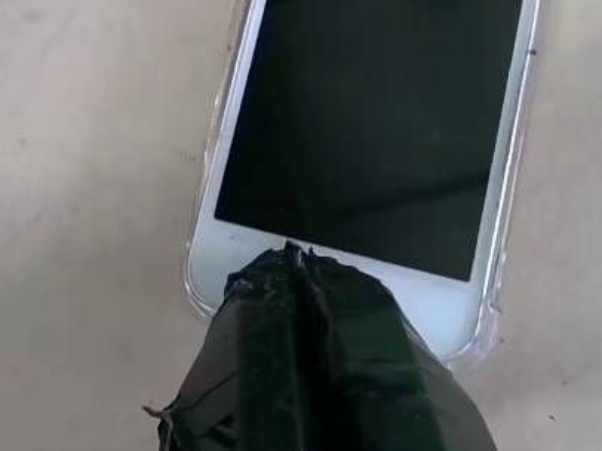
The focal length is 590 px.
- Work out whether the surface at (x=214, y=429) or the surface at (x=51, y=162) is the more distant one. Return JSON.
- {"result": "surface at (x=51, y=162)"}
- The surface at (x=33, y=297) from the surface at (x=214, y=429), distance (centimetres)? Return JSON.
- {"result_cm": 6.2}
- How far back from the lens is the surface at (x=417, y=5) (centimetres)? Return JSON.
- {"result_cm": 11.4}
